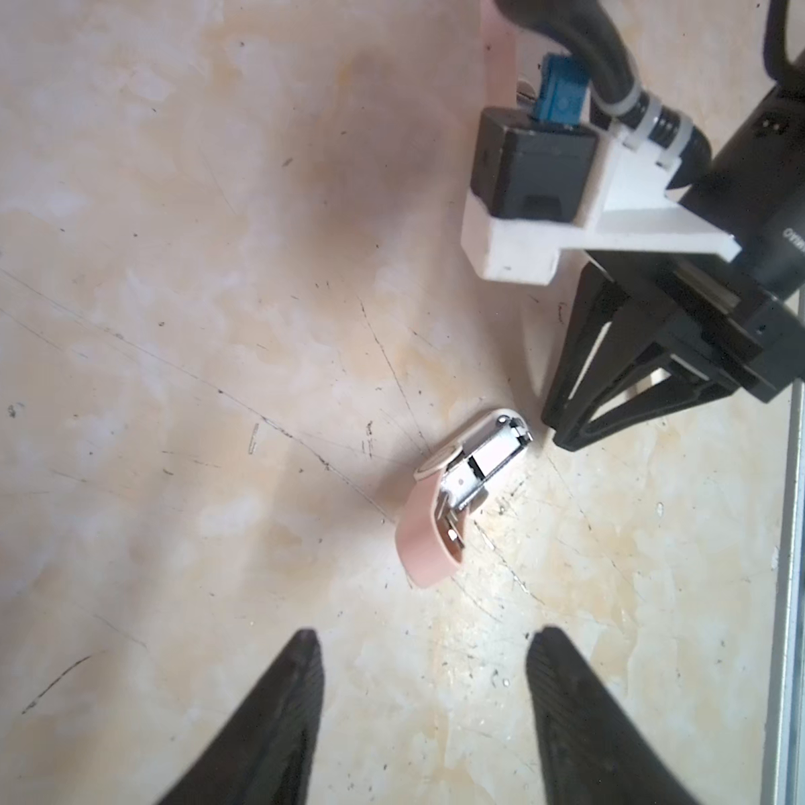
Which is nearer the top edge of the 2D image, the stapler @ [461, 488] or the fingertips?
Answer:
The stapler @ [461, 488] is closer to the top edge than the fingertips.
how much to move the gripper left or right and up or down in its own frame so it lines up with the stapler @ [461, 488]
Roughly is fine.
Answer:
It's 0.02 m right and 0.04 m down.
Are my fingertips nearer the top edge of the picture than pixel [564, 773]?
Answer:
Yes.
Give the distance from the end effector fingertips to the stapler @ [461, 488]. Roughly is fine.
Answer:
Distance is 0.12 m.
